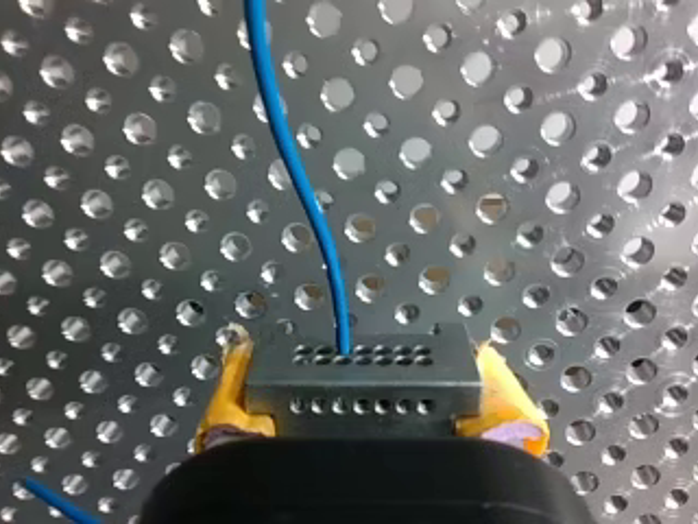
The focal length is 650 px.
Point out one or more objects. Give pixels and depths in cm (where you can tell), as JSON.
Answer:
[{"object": "connector", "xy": [363, 380], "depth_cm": 11.4}, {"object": "blue cable", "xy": [306, 208]}, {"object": "perforated table", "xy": [648, 164], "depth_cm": 18.9}]

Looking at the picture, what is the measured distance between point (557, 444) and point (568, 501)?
0.494 feet

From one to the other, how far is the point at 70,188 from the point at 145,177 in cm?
2.4

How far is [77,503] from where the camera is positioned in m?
0.243

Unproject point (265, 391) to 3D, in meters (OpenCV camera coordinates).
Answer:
(-0.015, 0.023, 0.115)

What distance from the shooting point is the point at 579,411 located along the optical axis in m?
0.214

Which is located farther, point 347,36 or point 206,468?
point 347,36

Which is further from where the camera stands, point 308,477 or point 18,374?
point 18,374

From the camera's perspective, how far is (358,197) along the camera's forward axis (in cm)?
19.9

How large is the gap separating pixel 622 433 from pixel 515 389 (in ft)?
0.380

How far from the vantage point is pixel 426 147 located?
0.194 meters

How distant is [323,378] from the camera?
11.5 centimetres

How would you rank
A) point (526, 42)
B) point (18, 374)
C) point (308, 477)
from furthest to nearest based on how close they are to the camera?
point (18, 374), point (526, 42), point (308, 477)

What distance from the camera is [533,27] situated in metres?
0.180

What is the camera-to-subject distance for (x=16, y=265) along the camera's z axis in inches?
8.48

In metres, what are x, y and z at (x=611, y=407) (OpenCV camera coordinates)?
(0.086, 0.047, 0.214)

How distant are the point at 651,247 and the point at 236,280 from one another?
0.418ft

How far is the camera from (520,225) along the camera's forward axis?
0.197 metres
